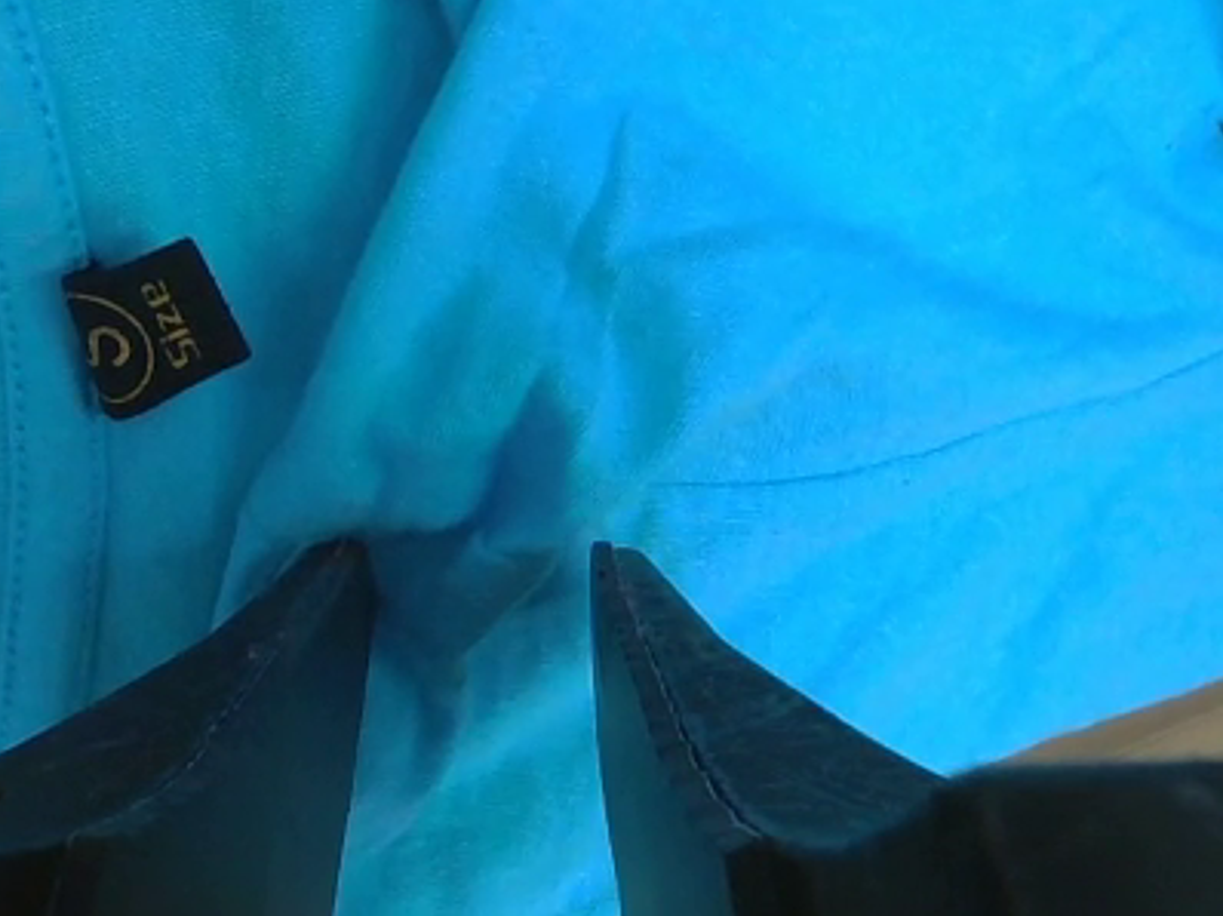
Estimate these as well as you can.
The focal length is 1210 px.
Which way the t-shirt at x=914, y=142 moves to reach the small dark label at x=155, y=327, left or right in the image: left.
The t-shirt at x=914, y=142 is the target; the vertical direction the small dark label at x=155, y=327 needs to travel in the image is up.
